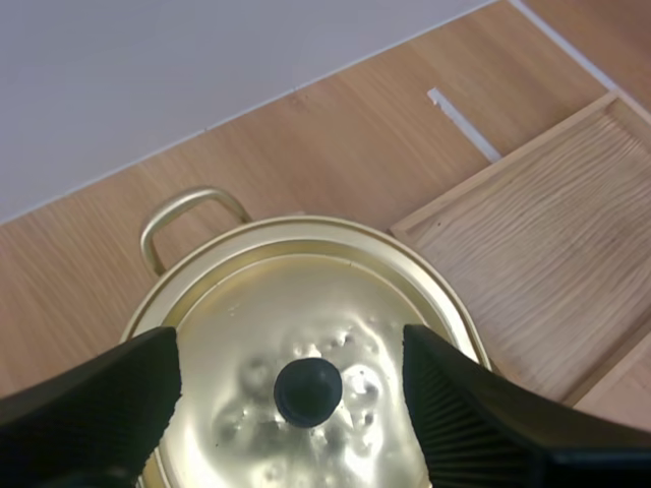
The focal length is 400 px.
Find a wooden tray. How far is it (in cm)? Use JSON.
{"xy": [539, 241], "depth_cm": 29.3}
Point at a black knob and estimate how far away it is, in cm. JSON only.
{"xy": [308, 383], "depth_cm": 15.2}
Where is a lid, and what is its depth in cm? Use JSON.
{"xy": [279, 292], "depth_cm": 19.1}
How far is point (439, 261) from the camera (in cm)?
27.7
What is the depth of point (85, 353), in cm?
23.7
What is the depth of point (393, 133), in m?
0.327
